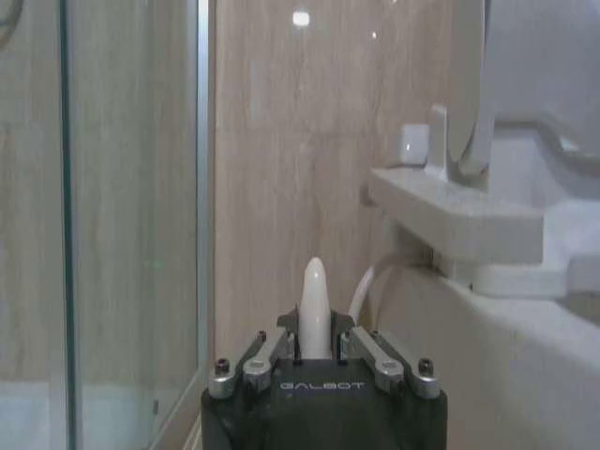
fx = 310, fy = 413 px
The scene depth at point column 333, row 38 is 628 mm.
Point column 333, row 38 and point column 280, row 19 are 114 mm apart.
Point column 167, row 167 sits 582 mm from the camera.
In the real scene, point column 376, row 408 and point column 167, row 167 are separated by 568 mm, point to point.
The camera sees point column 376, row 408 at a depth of 116 mm.
